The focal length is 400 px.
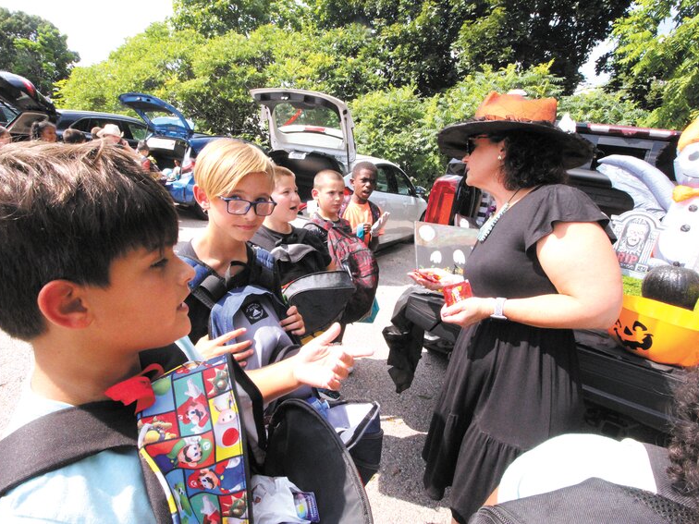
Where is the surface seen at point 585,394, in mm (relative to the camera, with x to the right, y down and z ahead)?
(1253, 703, 2192)

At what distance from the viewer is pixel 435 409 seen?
200cm

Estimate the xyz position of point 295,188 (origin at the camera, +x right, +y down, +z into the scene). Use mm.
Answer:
(-386, -519, 2859)

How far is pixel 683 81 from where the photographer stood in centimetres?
621

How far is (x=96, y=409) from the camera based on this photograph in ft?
2.44

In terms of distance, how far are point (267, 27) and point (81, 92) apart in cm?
736

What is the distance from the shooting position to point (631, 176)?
12.0 feet

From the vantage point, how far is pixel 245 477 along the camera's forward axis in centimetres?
77

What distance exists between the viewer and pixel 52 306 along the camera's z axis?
718 millimetres

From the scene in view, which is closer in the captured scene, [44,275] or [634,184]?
[44,275]

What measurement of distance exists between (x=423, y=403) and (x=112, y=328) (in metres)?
2.98

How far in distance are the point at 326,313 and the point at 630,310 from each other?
1.55 m

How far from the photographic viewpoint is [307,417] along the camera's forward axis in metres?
0.98

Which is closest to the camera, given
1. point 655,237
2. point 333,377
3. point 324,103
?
point 333,377

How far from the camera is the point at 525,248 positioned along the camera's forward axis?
1.54 metres

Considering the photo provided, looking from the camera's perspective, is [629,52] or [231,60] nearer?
[629,52]

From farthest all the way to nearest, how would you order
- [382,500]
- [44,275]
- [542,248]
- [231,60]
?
1. [231,60]
2. [382,500]
3. [542,248]
4. [44,275]

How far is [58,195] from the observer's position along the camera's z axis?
0.69 m

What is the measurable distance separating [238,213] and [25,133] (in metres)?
8.64

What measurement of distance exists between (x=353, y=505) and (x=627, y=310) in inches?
76.2

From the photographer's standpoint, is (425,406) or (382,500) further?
(425,406)

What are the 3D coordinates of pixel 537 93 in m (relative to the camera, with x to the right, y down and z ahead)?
(4.31, -3.87, 9.44)

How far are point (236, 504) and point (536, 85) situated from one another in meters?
11.6
